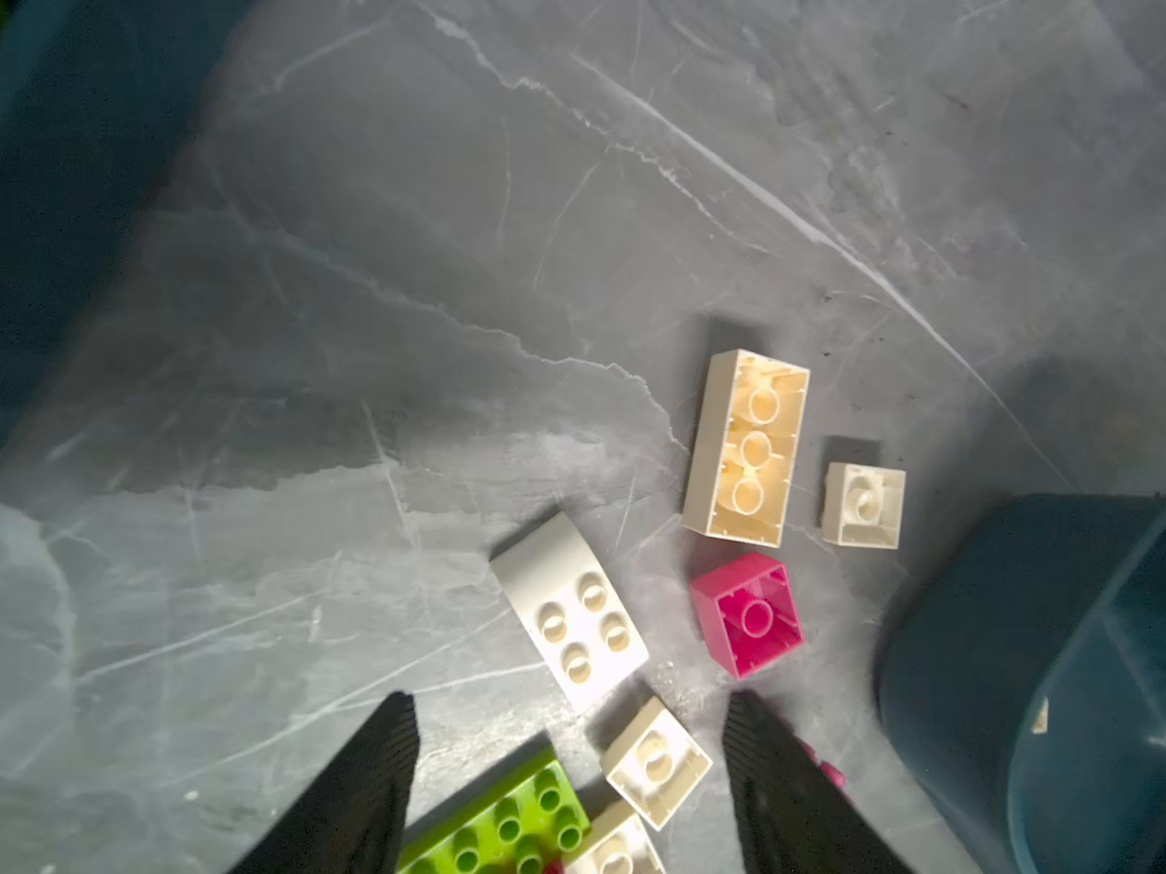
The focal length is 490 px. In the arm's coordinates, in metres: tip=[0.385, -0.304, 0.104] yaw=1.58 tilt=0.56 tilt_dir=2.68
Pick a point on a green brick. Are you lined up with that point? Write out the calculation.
Green brick: at (524, 824)
Where the gripper would land: (516, 613)
Error right in the picture ~ 0.005 m
Error up in the picture ~ -0.075 m
Picture right, in the arm's axes = (cos(yaw), sin(yaw)) = (cos(1.58), sin(1.58)) = (-0.009, 1.000)
Picture up, in the arm's axes = (-sin(yaw), cos(yaw)) = (-1.000, -0.009)
Move = error right * picture right + error up * picture up = 0.005 * (-0.009, 1.000) + (-0.075) * (-1.000, -0.009) = (0.075, 0.006) m
Target = tip + move = (0.385, -0.304) + (0.075, 0.006) = (0.460, -0.298) m
Length of the move = sqrt(0.075**2 + 0.006**2) = 0.075 m
Lined up (within 0.02 m)? 0.075 >= 0.02, so no
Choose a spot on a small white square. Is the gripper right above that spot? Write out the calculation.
Small white square: at (655, 762)
Where the gripper would land: (516, 613)
Error right in the picture ~ 0.056 m
Error up in the picture ~ -0.064 m
Picture right, in the arm's axes = (cos(yaw), sin(yaw)) = (cos(1.58), sin(1.58)) = (-0.009, 1.000)
Picture up, in the arm's axes = (-sin(yaw), cos(yaw)) = (-1.000, -0.009)
Move = error right * picture right + error up * picture up = 0.056 * (-0.009, 1.000) + (-0.064) * (-1.000, -0.009) = (0.063, 0.057) m
Target = tip + move = (0.385, -0.304) + (0.063, 0.057) = (0.448, -0.247) m
Length of the move = sqrt(0.063**2 + 0.057**2) = 0.085 m
Lined up (within 0.02 m)? 0.085 >= 0.02, so no
